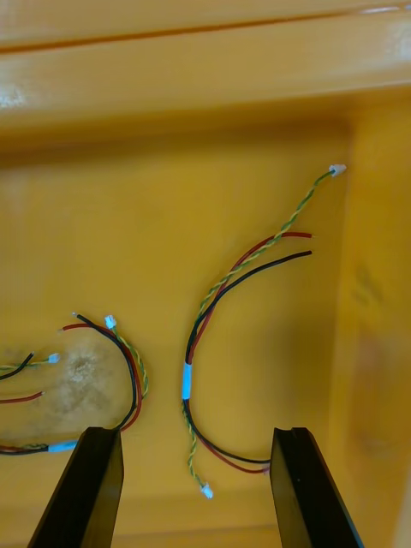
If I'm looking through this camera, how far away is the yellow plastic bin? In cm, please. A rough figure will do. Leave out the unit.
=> 14
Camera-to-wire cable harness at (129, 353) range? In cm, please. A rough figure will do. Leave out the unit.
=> 18
